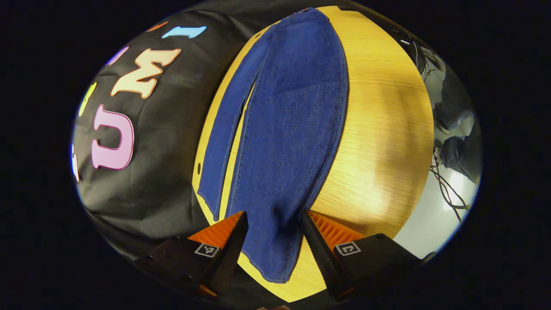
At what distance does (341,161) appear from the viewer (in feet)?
0.379

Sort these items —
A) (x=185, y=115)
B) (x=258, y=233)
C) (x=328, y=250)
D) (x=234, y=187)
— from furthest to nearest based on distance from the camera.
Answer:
(x=185, y=115), (x=234, y=187), (x=258, y=233), (x=328, y=250)

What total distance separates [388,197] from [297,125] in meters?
0.126

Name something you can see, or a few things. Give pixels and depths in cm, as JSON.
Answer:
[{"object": "desk", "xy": [383, 129], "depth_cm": 8.8}]

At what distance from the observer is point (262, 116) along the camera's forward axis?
0.685 feet

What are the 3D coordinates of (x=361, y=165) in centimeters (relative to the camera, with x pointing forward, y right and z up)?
(10.2, 6.9, -0.6)

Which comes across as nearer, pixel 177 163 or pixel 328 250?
pixel 328 250

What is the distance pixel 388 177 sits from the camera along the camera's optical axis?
83mm

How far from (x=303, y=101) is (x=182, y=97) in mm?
649

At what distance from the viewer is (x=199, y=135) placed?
0.643 metres

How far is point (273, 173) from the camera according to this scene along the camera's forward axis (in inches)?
6.86

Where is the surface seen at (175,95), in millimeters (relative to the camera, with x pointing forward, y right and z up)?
(465, -483, 337)

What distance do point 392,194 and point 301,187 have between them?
90 mm

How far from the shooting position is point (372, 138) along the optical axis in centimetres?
9.6

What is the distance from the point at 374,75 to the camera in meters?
0.088

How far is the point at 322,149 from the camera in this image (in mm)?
129

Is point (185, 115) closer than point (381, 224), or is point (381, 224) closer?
point (381, 224)

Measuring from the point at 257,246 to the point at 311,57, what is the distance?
0.336 metres
